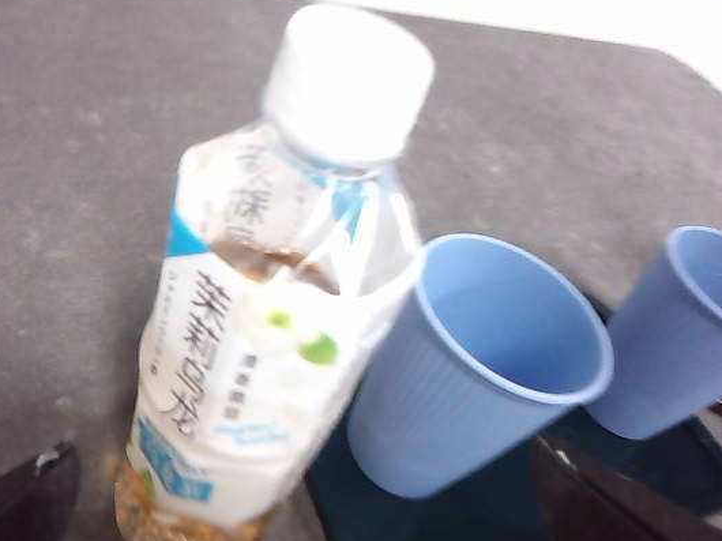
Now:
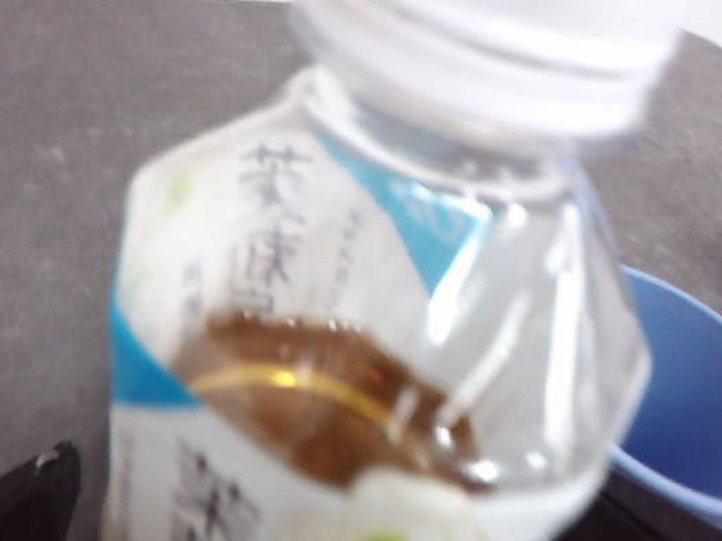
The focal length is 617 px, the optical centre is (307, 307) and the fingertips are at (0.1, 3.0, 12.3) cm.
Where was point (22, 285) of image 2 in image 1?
[64, 219]
